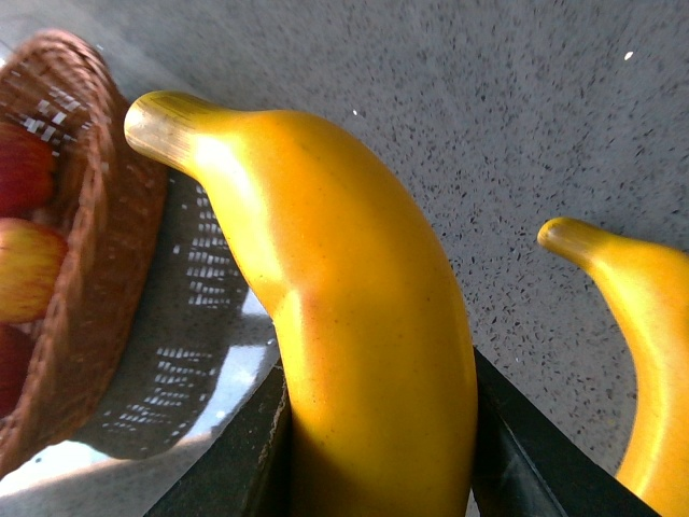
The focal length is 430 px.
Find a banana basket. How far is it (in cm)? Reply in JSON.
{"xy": [58, 91], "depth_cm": 34.9}
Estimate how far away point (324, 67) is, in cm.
28.3
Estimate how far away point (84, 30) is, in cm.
42.7
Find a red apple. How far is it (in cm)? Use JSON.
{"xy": [32, 248], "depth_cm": 28.6}
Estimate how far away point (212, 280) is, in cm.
29.4
